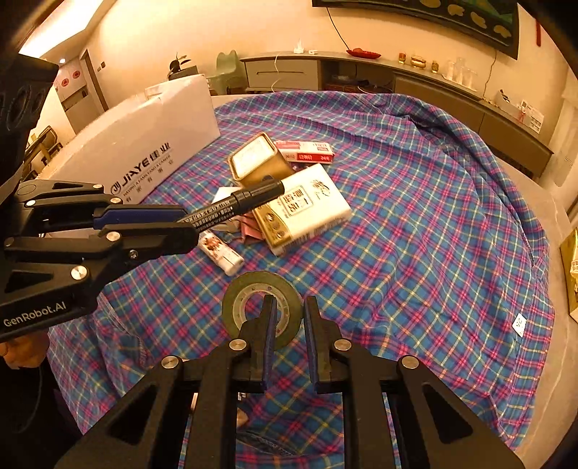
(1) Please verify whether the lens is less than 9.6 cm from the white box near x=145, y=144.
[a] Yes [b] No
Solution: [b]
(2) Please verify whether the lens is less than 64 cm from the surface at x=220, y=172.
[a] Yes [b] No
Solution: [a]
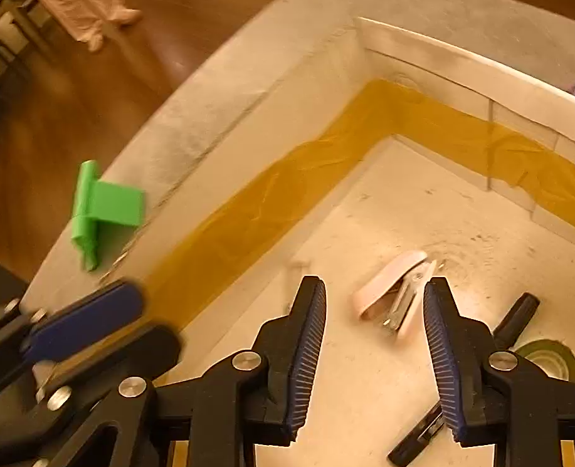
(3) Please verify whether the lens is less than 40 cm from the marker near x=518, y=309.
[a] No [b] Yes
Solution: [b]
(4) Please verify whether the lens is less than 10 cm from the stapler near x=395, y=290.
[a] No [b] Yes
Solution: [a]
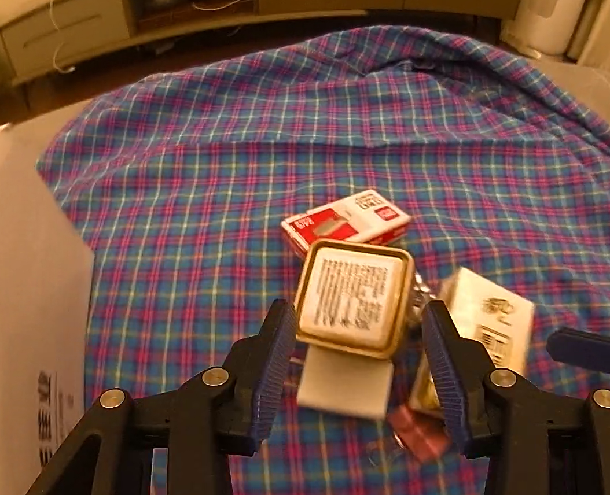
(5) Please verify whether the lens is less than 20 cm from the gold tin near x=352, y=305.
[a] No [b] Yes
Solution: [b]
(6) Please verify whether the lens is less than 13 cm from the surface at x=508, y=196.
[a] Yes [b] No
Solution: [b]
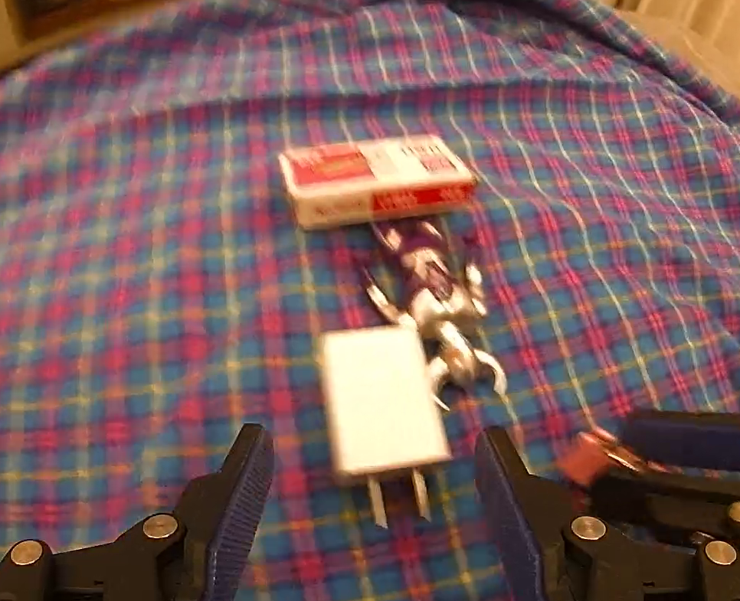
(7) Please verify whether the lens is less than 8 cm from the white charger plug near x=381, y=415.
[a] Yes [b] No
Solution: [b]
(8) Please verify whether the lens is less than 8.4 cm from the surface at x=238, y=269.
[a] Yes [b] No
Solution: [b]
